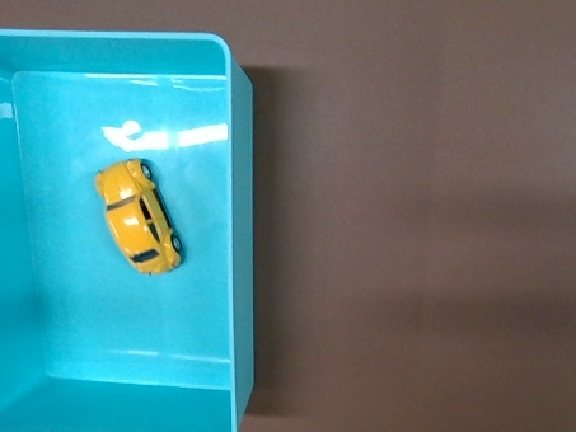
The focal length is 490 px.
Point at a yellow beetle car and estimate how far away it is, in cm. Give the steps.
Location: (137, 219)
Opposite edges: (115, 163), (159, 272)
Apparent size = sqrt((159 - 115)^2 + (272 - 163)^2) = 118 px
True size ≈ 10.4 cm
Distance from the camera = focal length * true size / apparent size = 490 * 10.4 / 118 = 43.2 cm
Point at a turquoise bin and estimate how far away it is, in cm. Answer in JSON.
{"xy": [75, 347], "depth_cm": 50.5}
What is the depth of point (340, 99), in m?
0.430
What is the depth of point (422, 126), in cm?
43.1
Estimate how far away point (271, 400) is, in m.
0.506
